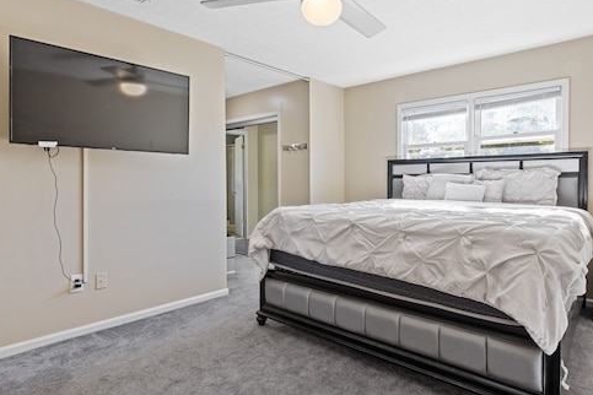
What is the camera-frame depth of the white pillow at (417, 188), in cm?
435.2
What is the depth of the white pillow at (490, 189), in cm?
366.8
